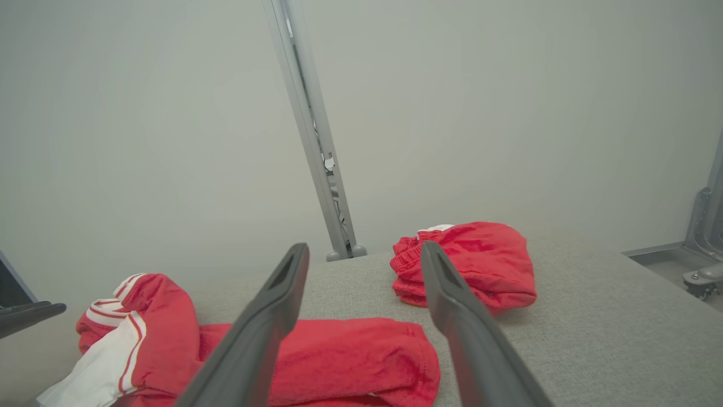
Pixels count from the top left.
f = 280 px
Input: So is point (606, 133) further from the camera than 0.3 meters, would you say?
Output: yes
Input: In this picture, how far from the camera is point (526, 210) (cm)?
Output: 73.1 centimeters
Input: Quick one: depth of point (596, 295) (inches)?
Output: 11.2 inches
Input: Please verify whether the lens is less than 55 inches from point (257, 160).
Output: yes
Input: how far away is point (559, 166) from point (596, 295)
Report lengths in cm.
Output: 51.0 centimeters
